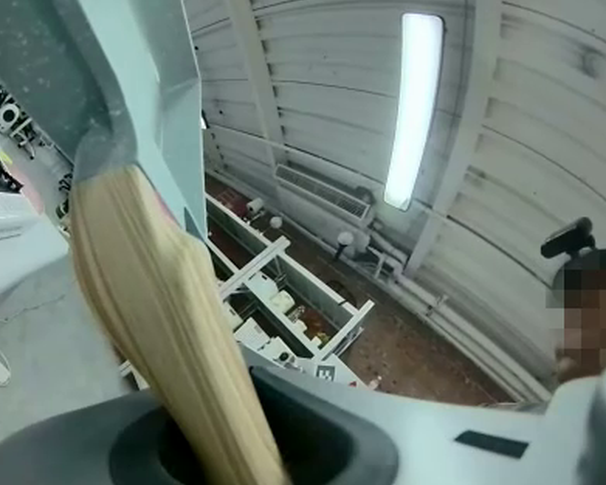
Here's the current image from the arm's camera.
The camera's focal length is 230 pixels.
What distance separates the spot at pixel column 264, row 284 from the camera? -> 203 cm
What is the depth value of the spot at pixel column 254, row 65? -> 198 cm
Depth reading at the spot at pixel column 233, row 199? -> 279 cm
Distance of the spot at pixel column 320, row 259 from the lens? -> 285 cm
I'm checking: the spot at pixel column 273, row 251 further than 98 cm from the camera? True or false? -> true
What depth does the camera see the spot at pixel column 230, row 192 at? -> 286 cm
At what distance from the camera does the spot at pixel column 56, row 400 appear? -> 75 cm
